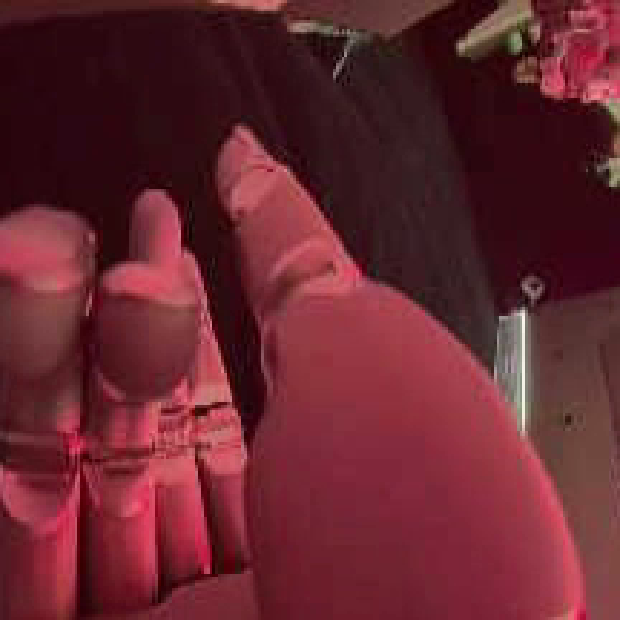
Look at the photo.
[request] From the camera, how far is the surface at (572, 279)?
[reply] 99.4 inches
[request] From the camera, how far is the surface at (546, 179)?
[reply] 92.1 inches
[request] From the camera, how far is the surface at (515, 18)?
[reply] 48.3 inches
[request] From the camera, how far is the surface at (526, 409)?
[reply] 83.2 inches
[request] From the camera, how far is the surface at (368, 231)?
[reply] 44.8 inches
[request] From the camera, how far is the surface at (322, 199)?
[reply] 37.0 inches
